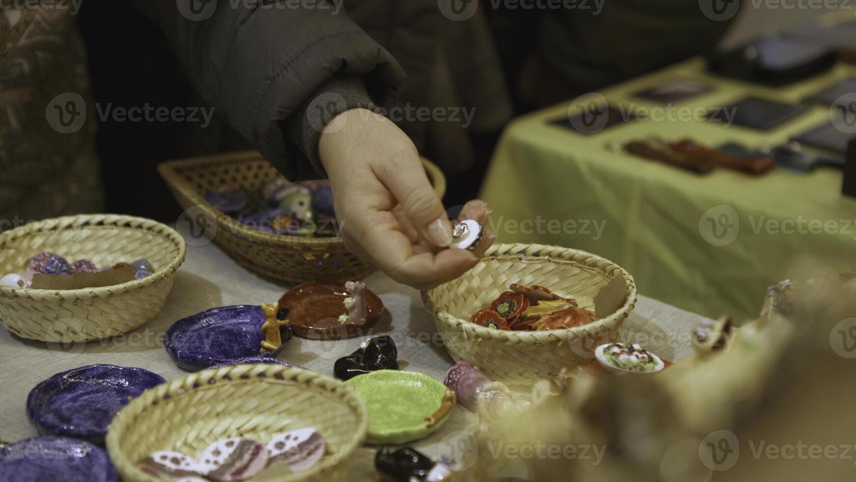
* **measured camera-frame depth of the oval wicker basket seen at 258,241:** 110 cm
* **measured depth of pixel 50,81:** 130 cm
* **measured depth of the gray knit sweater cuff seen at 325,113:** 104 cm
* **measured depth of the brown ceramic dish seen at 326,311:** 107 cm
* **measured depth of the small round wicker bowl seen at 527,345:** 92 cm
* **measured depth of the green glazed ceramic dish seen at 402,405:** 92 cm
